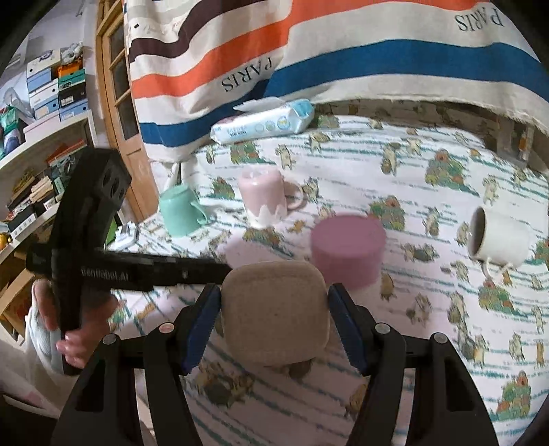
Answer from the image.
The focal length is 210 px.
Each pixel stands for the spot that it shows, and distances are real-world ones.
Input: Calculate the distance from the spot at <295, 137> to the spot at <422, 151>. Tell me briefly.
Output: Approximately 8.8 inches.
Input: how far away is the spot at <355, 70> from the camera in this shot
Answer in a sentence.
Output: I'd estimate 10.8 inches.
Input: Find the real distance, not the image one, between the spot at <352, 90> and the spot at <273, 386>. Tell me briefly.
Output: Straight line: 17.9 inches.
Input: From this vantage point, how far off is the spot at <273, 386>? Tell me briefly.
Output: About 6.1 inches.
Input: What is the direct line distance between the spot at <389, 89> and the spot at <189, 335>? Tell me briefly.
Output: Estimated: 15.7 inches.
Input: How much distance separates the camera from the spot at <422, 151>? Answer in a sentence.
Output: The depth is 9.9 inches.
